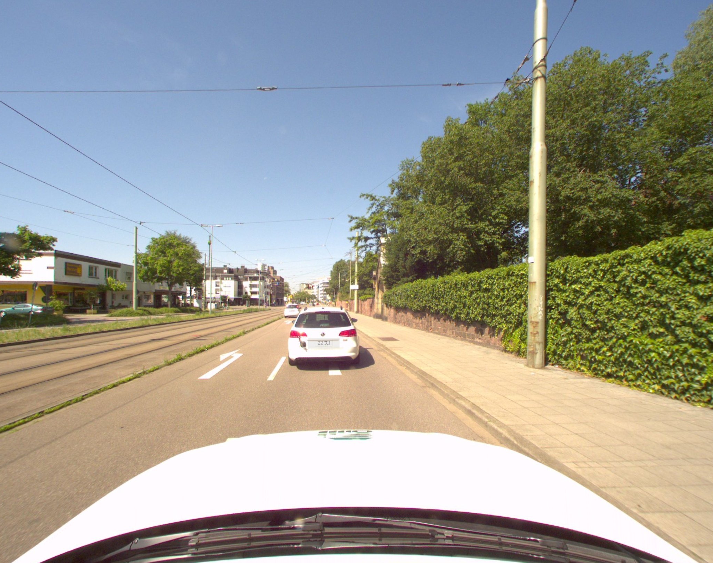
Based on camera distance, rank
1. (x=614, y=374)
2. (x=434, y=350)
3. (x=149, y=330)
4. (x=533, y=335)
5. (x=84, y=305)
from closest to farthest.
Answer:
(x=614, y=374) → (x=533, y=335) → (x=434, y=350) → (x=149, y=330) → (x=84, y=305)

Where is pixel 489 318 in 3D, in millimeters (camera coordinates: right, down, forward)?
(3873, 1078, 10005)

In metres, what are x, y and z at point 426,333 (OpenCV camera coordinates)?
(3.03, 2.24, 14.70)

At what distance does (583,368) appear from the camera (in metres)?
6.58

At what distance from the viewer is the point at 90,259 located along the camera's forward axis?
133 feet

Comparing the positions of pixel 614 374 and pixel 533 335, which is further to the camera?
pixel 533 335

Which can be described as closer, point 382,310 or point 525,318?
point 525,318

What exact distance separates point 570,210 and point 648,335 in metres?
12.1

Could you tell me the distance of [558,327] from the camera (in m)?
7.34

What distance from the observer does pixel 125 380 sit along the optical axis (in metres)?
6.50

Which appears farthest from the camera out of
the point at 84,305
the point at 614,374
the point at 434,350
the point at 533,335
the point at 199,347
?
the point at 84,305

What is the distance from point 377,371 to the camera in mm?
7268

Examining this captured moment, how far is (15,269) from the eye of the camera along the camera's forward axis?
843 inches

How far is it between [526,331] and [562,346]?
45.1 inches

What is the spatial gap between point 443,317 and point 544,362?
20.0 feet

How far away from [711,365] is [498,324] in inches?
202

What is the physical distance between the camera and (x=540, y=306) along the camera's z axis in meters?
7.79

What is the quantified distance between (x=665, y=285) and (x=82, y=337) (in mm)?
18824

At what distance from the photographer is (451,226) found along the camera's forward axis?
1878 centimetres

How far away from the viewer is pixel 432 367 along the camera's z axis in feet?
23.5

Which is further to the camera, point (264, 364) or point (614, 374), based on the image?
point (264, 364)

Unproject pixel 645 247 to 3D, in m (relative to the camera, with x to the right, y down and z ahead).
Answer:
(4.38, -0.50, 5.38)

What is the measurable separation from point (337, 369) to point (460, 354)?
3341 millimetres
